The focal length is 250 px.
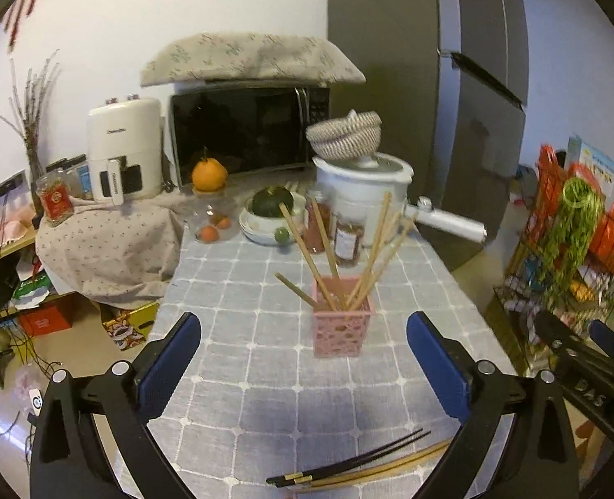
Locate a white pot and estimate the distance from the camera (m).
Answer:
(363,185), 0.491 m

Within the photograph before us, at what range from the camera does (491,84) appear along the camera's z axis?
54.0 centimetres

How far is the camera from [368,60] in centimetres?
67.9

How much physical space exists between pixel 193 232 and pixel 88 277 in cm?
37.6

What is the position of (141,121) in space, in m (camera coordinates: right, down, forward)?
(-0.435, -0.334, 0.499)

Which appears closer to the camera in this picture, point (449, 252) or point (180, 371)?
point (180, 371)

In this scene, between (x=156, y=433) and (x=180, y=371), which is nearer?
(x=180, y=371)

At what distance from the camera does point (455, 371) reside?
6.7 centimetres

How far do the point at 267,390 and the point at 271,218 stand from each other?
14.16 inches

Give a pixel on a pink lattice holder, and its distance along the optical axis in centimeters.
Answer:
(342, 325), 31.3 centimeters

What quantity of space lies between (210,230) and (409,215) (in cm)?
47.4

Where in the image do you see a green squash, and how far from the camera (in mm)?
(270,202), 569 mm

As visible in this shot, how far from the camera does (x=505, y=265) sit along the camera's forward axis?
41.77 inches

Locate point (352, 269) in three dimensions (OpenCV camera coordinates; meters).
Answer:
(0.096, 0.043, 0.527)

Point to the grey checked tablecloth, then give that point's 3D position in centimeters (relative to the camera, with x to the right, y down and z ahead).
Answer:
(263, 387), at (-5.8, 18.8, 30.6)

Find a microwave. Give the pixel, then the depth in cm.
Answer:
(247, 127), 59.2 cm

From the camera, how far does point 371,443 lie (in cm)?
23.5

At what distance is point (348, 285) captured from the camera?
358mm

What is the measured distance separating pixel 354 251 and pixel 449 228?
23.0 cm

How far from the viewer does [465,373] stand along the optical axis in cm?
6.4

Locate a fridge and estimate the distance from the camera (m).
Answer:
[449, 98], 0.500 m

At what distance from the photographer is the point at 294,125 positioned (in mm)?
649

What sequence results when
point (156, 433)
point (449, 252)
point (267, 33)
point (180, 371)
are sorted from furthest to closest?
point (449, 252), point (267, 33), point (156, 433), point (180, 371)
